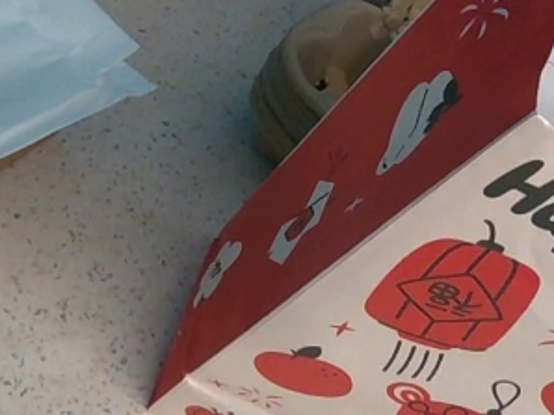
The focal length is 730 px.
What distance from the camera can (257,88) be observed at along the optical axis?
42.3cm

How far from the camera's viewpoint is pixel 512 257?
195 mm

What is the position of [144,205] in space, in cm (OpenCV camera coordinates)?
(-7.3, -0.1, 41.0)

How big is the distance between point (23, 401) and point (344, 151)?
18.6 centimetres

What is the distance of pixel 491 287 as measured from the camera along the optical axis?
0.682ft

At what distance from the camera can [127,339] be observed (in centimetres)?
36.8

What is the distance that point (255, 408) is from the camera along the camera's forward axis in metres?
0.318

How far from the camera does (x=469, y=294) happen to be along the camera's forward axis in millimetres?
214

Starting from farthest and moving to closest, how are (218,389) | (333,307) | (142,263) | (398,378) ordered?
(142,263) > (218,389) > (398,378) > (333,307)

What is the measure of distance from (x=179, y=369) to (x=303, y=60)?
0.188 metres

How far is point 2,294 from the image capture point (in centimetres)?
35.0

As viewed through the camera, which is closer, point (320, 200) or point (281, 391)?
point (320, 200)

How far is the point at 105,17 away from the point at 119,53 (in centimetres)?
2.0

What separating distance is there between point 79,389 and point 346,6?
10.25 inches

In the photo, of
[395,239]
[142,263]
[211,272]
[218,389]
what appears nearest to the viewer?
[395,239]

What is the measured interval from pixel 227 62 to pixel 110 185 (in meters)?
0.136

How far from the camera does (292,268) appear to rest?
0.840 ft

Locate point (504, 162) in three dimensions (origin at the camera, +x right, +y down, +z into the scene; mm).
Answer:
(54, -11, 168)

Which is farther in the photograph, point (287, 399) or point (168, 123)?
point (168, 123)

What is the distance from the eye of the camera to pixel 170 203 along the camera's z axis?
16.52 inches

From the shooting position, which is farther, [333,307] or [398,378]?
[398,378]

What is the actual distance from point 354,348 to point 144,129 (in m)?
0.230

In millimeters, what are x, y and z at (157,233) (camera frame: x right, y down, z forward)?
(-65, 15, 405)
